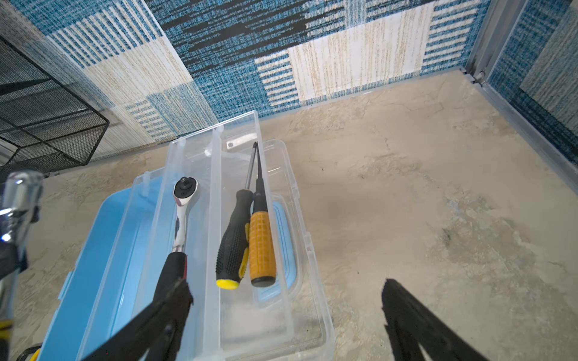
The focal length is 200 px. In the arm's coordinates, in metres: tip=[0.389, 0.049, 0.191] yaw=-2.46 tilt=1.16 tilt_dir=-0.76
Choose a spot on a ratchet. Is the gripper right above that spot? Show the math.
Ratchet: pixel (184, 189)
Going straight down, the gripper lands at: (328, 327)
Error right in the picture ~ -0.126 m
Error up in the picture ~ 0.113 m
Picture right, in the arm's axes = (cos(yaw), sin(yaw)) = (cos(-2.46), sin(-2.46)) = (-0.777, -0.630)
Picture up, in the arm's axes = (-sin(yaw), cos(yaw)) = (0.630, -0.777)
Move = error right * picture right + error up * picture up = -0.126 * (-0.777, -0.630) + 0.113 * (0.630, -0.777) = (0.169, -0.008) m
New position = tip + move = (0.389, 0.049) + (0.169, -0.008) = (0.558, 0.041) m
Distance to move = sqrt(0.169**2 + (-0.008)**2) = 0.169 m
Lined up (within 0.02 m)? 0.169 >= 0.02, so no
